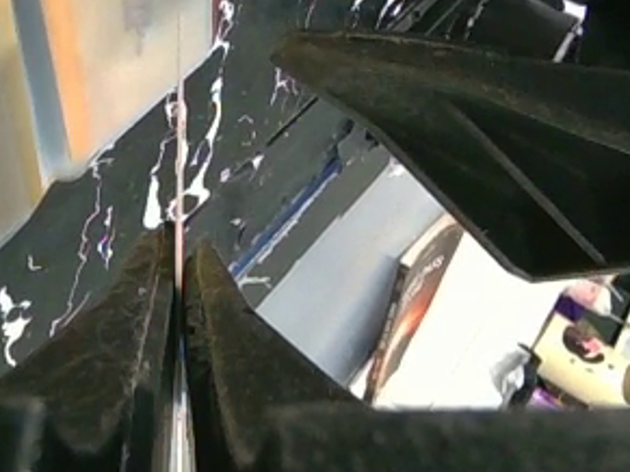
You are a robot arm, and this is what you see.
<question>Which sits closer to the camera, the spot at pixel column 124, row 295 or the spot at pixel column 317, row 83, in this frame?</question>
<answer>spot at pixel column 124, row 295</answer>
<question>Estimate the distance from the camera to the spot at pixel column 375, row 100. (Unit: cm)</question>
<answer>18.0</answer>
<question>Work out how far the spot at pixel column 35, row 364 is from the camera's viewpoint. (Unit: cm)</question>
<answer>8.5</answer>
<question>Depth to the spot at pixel column 392, row 371, please. (Unit: cm)</question>
<answer>99.8</answer>
<question>What is the true 3D distance from the spot at pixel column 124, row 295 to the spot at pixel column 375, row 100? (Unit: cm)</question>
<answer>8.9</answer>
